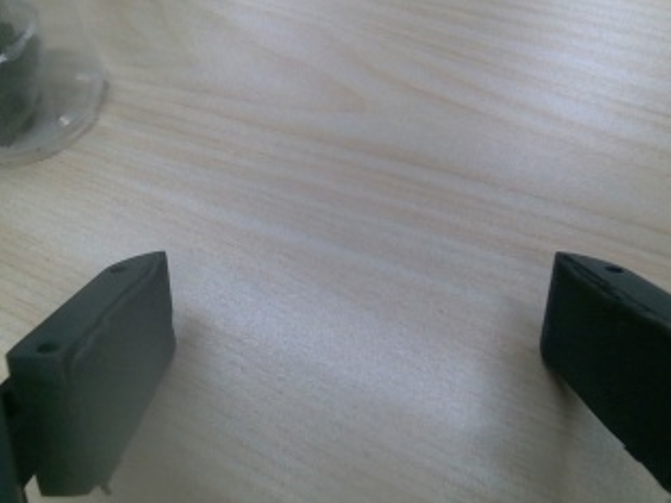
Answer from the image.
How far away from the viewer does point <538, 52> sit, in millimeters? 155 millimeters
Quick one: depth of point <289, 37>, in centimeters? 15.4 centimeters
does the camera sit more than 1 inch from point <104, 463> yep
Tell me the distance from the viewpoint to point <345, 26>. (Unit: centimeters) 15.8 centimeters
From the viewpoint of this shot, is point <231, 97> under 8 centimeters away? nope
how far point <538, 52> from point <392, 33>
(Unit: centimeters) 4.8 centimeters
